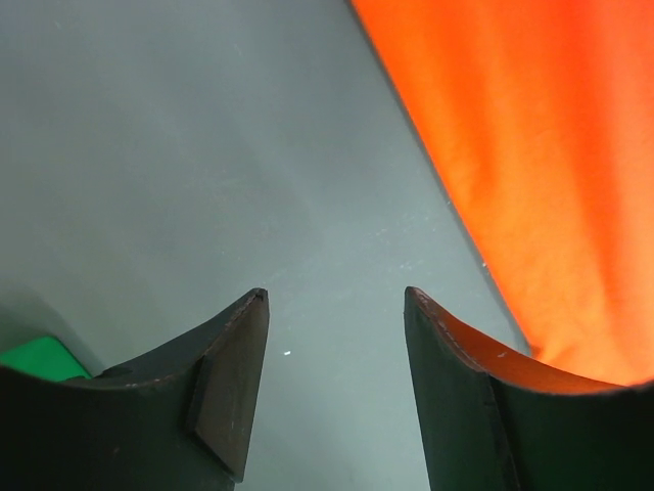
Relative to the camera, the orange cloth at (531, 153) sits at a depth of 19 cm.
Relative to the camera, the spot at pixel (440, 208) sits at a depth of 21 cm.
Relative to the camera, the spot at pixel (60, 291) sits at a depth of 23 cm.
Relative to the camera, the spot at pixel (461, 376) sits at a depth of 8 cm.
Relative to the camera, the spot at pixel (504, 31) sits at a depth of 17 cm.
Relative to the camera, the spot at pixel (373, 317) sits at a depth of 24 cm.
